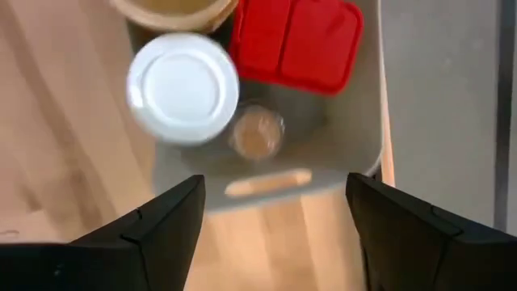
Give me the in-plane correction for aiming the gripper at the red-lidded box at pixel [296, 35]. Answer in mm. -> Right 9mm, then up 60mm
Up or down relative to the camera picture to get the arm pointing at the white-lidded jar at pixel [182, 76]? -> Up
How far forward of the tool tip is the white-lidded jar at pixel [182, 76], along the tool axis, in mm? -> Roughly 11mm
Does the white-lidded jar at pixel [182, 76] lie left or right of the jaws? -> Left
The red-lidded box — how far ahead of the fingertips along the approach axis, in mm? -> Roughly 43mm
